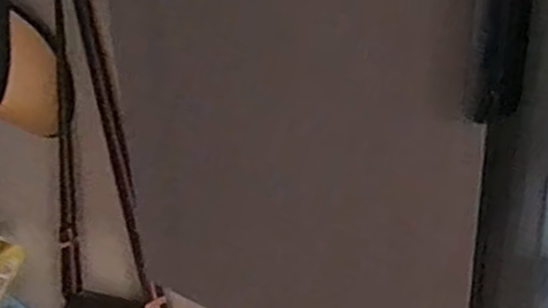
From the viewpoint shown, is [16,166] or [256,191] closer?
[256,191]

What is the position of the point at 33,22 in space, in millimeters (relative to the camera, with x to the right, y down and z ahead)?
(-402, -219, 1221)

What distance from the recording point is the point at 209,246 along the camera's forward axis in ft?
4.207

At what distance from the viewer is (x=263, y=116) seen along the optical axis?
47.82 inches

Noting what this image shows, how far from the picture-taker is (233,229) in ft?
4.135

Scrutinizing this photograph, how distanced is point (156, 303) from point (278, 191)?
288mm

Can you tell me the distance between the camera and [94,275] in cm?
139.5

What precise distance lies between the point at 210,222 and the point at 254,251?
9.1cm

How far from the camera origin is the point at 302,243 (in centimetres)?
128.3

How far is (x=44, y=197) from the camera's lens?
1.517 metres

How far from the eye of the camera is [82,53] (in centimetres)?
112.3

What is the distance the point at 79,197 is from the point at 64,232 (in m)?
0.078

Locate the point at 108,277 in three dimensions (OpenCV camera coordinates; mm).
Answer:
(-323, 242, 1409)

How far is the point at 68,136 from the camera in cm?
122.4

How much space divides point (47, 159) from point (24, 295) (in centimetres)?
31.2

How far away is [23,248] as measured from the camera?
1524mm

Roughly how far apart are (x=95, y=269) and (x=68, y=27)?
509 millimetres

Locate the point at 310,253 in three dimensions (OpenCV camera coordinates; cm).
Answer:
(6.5, 17.9, 129.5)

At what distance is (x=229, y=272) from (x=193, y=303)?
0.320ft
